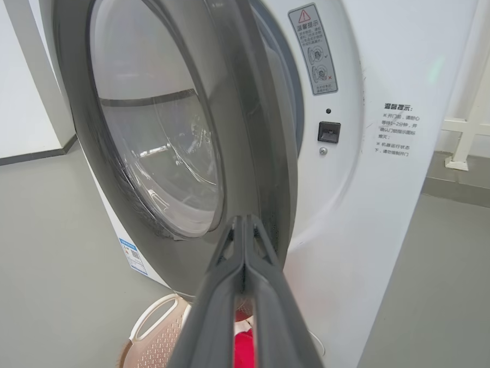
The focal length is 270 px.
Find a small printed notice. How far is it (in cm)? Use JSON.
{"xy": [399, 126], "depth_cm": 23.9}
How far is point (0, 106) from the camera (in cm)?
120.5
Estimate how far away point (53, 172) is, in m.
1.300
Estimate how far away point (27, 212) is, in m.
1.026
